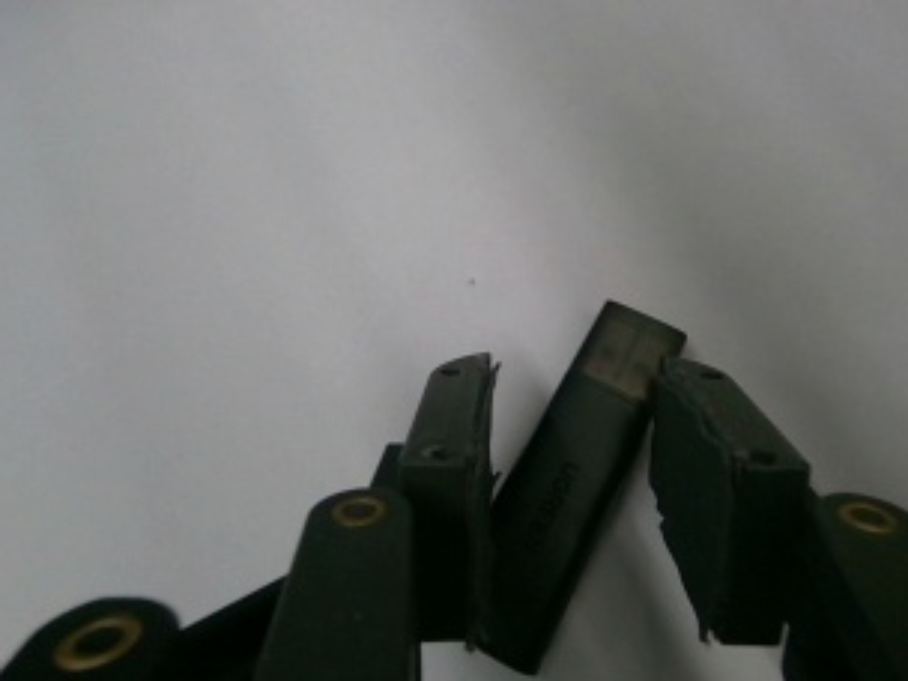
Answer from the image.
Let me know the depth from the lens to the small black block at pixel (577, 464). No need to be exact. 11 cm
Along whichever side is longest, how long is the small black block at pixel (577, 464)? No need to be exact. 6 cm
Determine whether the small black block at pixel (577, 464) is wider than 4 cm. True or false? false
